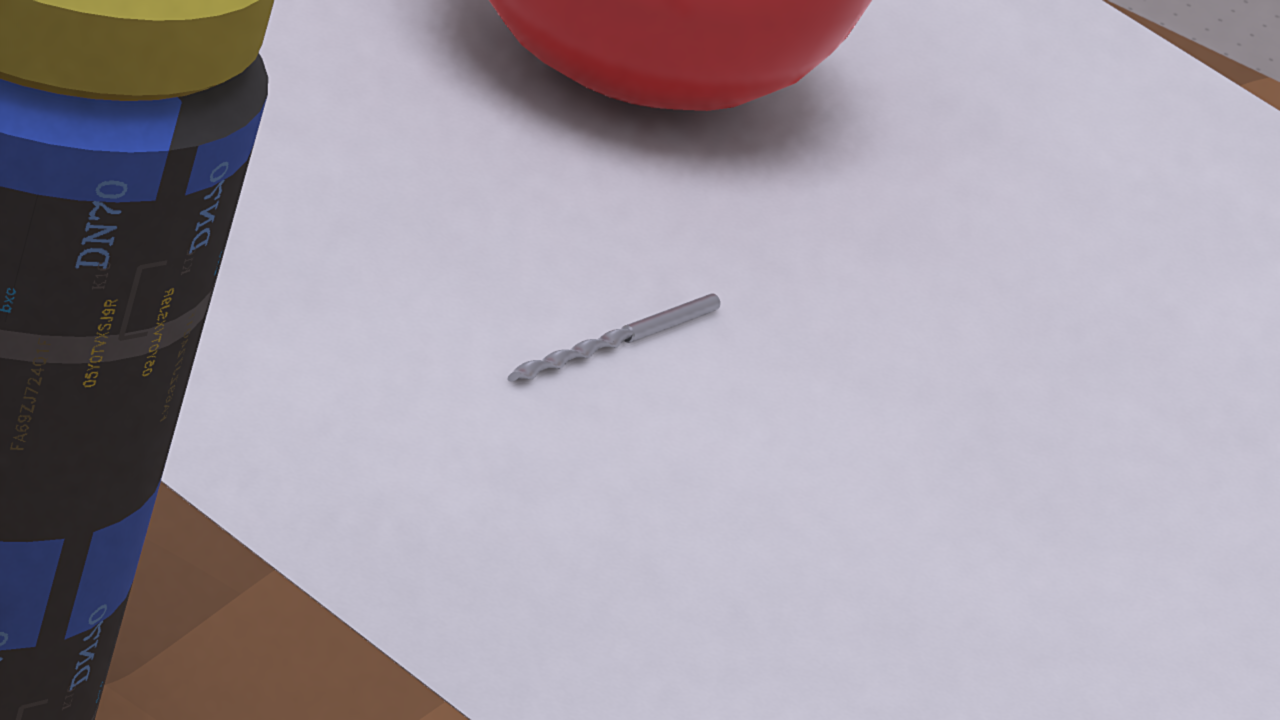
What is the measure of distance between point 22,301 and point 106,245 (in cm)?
1.3

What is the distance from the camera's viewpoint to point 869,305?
3.181 feet

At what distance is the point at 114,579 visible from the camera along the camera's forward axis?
2.423 ft

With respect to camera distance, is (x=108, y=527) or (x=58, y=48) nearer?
(x=58, y=48)

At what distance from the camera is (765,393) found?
929mm

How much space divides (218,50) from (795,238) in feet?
0.99

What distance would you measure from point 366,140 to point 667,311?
7.0 centimetres

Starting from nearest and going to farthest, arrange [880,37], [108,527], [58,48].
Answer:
[58,48]
[108,527]
[880,37]

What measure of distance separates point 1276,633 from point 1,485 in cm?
27.3

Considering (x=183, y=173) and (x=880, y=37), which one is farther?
(x=880, y=37)

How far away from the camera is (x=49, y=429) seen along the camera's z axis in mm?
711

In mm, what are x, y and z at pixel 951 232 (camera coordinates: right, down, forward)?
(58, -24, 1005)

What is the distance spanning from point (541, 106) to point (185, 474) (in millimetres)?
173

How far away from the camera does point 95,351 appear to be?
70.8cm

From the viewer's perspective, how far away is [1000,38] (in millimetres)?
1089

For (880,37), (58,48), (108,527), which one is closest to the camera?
(58,48)

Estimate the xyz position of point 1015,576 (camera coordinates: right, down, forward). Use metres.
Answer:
(0.063, 0.036, 0.898)

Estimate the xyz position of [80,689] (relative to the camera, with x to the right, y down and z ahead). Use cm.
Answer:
(-7.7, 4.6, 74.6)

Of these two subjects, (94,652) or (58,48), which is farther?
(94,652)

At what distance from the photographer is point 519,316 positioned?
3.047ft

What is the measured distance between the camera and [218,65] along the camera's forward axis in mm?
698

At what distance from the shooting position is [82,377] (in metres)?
0.71

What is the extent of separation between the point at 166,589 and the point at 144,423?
0.10 m
